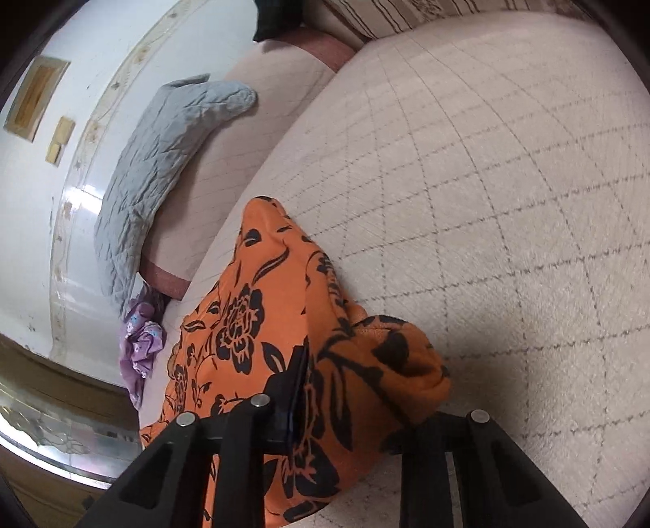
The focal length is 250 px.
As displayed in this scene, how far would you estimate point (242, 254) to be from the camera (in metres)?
0.22

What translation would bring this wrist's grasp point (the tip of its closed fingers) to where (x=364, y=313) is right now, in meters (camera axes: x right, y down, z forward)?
(0.017, -0.022, 0.006)

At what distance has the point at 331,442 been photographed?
0.06 meters

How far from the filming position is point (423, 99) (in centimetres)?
17.3

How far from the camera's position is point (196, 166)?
0.43 m

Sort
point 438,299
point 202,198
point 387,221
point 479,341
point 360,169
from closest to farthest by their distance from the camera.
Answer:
point 479,341 → point 438,299 → point 387,221 → point 360,169 → point 202,198

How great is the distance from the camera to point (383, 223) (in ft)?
0.52

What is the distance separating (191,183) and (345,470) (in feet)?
1.84

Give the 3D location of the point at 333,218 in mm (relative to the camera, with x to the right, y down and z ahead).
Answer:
(2, -56, 202)

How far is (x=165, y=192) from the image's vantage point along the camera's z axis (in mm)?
402

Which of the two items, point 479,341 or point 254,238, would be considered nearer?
point 479,341

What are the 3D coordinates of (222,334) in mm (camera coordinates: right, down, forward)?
(-95, 43, 202)

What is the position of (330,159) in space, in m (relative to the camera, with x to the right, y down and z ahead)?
(0.000, -0.137, 0.246)

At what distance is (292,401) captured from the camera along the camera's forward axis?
3.10 inches

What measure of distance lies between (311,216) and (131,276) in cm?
51.4

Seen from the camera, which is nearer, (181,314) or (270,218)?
(270,218)

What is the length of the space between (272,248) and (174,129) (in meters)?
0.41

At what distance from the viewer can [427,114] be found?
0.16 metres

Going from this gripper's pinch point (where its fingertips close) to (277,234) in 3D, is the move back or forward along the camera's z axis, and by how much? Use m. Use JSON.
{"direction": "forward", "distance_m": 0.057}

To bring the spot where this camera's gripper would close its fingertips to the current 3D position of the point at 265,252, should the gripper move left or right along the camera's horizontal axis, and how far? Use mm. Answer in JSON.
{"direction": "left", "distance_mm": 52}

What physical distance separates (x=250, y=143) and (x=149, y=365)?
2.037ft

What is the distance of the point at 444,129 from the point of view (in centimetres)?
14.5

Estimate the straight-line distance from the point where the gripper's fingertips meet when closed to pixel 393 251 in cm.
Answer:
7.0

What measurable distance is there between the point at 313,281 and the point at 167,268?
0.56 m

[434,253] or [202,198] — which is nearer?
[434,253]

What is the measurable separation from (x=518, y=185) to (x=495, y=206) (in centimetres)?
2.0

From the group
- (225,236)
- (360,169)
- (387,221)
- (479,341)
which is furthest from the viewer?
(225,236)
